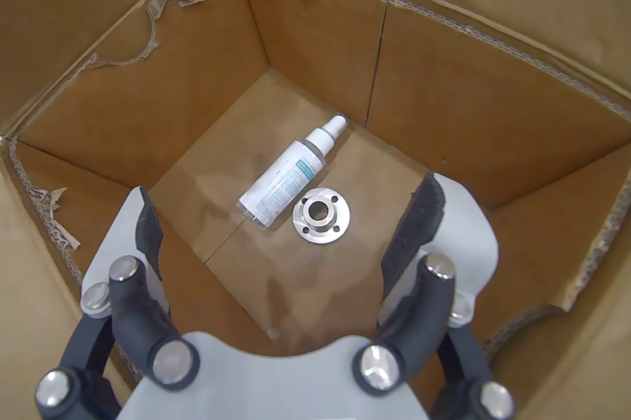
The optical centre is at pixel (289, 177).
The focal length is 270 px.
Input: Using a camera-centered coordinate system with x right, y down, z forward, where is the spray bottle, in millimeters?
Output: (4, -4, 259)
